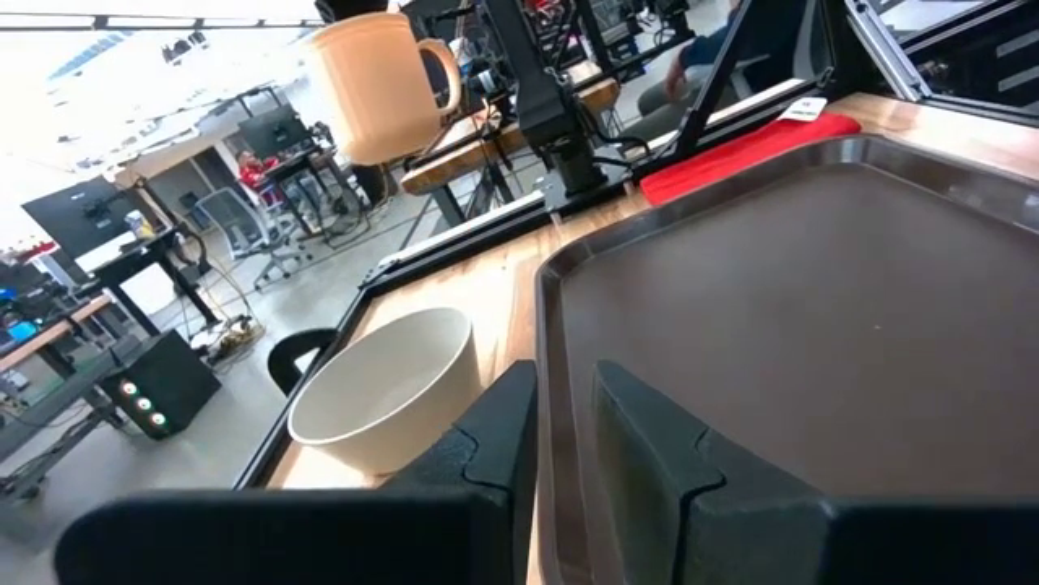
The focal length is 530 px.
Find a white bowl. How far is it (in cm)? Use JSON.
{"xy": [395, 389], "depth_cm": 51.1}
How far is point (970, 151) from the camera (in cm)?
44.2
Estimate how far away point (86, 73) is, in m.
4.234
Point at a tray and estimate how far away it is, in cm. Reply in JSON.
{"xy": [809, 298], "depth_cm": 37.3}
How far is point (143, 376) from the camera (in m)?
2.866
